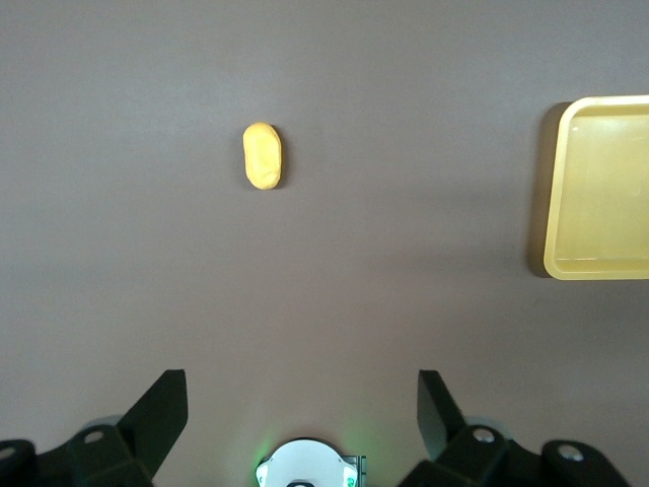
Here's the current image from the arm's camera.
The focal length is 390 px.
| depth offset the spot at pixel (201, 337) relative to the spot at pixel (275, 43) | 12 centimetres |
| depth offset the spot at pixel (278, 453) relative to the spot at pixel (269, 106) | 13 centimetres |
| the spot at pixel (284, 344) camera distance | 66 centimetres |
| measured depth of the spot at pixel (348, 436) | 69 centimetres |
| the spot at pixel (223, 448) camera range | 72 centimetres |
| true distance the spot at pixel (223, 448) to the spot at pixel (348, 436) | 23 centimetres |
